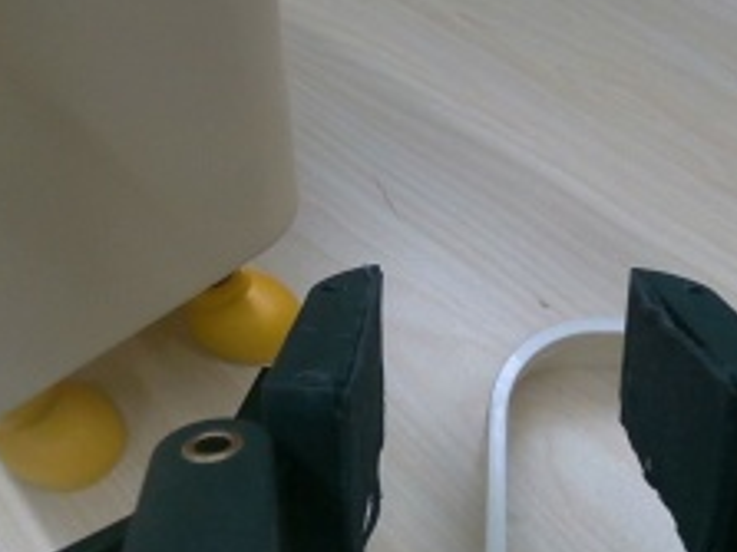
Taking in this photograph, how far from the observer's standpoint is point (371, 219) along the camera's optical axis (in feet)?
1.052

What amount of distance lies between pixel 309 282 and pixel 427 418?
7.9cm

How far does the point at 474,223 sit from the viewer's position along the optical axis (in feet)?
1.039

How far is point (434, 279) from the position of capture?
298mm

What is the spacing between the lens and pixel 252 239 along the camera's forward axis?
0.210m

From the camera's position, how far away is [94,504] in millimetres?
248

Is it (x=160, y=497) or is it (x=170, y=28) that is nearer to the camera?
(x=160, y=497)

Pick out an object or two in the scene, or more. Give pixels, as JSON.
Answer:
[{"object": "white ring", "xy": [537, 361]}]

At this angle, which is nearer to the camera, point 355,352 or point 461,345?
point 355,352

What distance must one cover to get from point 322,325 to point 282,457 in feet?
0.060

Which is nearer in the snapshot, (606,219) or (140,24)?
(140,24)

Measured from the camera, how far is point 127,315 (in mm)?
195

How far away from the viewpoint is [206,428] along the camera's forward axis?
73mm

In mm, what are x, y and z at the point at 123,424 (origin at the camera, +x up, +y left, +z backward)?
(-53, 85, -263)

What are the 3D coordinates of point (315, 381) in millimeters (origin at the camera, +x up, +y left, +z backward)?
(-11, 5, -75)

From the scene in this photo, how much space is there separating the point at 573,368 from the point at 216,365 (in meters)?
0.135

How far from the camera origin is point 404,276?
0.300m

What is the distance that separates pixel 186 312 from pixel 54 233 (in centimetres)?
13.4
